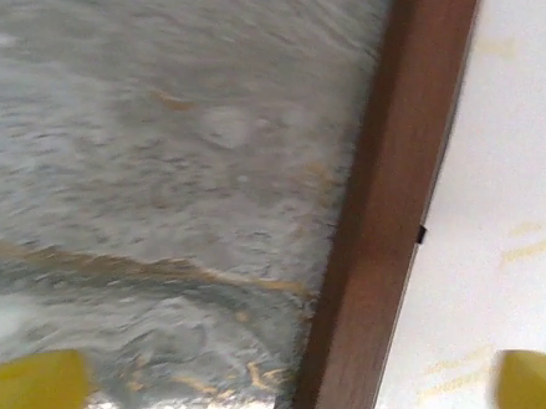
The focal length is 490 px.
Estimate the distance from the camera to the point at (56, 11). I need it in cm. No need to be exact.
11

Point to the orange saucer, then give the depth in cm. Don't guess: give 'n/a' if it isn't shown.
n/a

Does this frame include the marbled worktop?
yes

